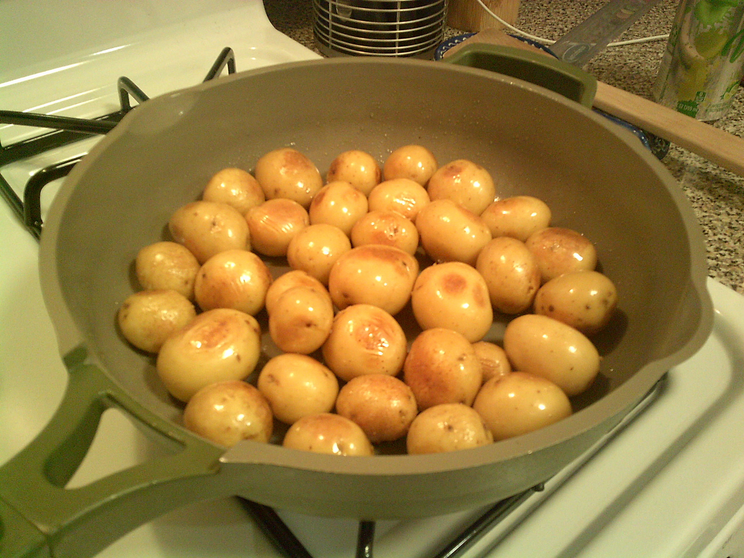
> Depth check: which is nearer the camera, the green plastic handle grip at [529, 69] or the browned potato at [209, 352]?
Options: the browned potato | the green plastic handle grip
the browned potato
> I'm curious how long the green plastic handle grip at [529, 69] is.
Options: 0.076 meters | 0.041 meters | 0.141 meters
0.076 meters
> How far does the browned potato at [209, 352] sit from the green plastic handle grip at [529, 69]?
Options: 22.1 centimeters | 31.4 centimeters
22.1 centimeters
